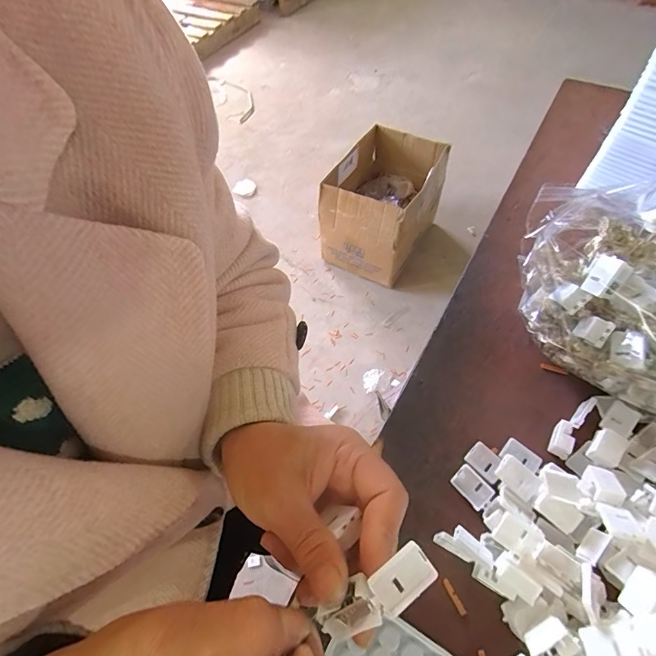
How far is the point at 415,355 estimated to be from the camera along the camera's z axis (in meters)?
1.16

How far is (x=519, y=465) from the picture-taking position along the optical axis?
0.28 m

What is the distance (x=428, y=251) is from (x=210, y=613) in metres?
1.38

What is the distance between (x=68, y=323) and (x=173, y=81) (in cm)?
13.3

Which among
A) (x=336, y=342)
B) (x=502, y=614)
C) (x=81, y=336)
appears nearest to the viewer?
(x=81, y=336)

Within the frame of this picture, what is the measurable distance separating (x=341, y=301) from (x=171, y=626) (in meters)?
1.15

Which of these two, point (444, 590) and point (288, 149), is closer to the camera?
point (444, 590)

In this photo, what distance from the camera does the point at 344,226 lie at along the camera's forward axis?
1.19m

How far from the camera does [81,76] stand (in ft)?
0.59

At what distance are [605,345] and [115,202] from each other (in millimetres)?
318

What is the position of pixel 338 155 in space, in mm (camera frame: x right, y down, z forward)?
(45, -757, 1707)

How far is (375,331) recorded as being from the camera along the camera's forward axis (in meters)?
1.21

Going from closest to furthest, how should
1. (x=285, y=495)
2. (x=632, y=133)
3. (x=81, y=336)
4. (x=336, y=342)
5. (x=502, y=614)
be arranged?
(x=81, y=336)
(x=285, y=495)
(x=502, y=614)
(x=632, y=133)
(x=336, y=342)

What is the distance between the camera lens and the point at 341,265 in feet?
4.33

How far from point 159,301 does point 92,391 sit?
56mm

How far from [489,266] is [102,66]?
36.2 centimetres

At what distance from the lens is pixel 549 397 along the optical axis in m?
0.33

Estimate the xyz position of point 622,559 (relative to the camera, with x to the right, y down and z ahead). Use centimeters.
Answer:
(18.6, 14.6, 24.6)

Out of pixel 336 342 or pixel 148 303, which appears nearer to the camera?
pixel 148 303

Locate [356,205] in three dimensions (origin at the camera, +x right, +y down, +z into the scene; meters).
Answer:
(0.081, -0.352, 1.119)

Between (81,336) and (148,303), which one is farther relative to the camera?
(148,303)

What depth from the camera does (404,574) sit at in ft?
0.56

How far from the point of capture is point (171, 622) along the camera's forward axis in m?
0.15
